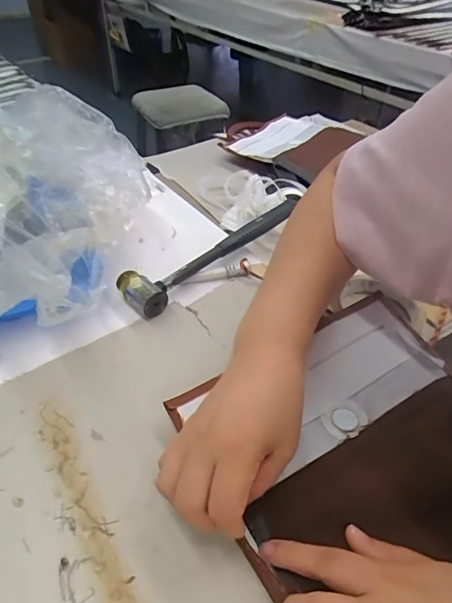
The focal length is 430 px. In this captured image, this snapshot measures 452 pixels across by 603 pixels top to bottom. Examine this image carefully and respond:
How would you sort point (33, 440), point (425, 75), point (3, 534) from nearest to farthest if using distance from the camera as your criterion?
1. point (3, 534)
2. point (33, 440)
3. point (425, 75)

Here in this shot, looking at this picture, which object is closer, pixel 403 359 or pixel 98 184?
pixel 403 359

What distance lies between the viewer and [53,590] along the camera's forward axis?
0.263 meters

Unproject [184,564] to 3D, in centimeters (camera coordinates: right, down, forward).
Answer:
(-2.7, 16.9, 27.3)

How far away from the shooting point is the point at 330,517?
11.28 inches

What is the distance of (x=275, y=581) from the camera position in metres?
0.263

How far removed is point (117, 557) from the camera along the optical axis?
0.911 feet

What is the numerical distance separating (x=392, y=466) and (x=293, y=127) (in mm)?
655

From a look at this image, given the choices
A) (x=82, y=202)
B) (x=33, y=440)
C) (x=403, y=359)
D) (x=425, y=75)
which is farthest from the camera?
(x=425, y=75)

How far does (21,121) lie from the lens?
379 mm

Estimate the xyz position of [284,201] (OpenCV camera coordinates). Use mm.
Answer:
(73, -124, 526)

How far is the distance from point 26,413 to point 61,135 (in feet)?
0.823

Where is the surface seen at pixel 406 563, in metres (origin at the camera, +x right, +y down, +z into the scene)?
(0.103, 0.151, 0.245)

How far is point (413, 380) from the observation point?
357 millimetres

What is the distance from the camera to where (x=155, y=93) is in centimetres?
170.8

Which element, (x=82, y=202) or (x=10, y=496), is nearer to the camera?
(x=10, y=496)

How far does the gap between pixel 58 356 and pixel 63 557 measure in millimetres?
172

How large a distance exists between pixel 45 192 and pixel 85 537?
0.281m

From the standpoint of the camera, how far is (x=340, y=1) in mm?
1705

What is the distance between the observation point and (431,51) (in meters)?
1.236

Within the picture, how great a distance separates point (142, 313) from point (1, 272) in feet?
0.473

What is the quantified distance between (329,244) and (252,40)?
5.799ft

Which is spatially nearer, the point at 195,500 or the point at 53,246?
the point at 195,500
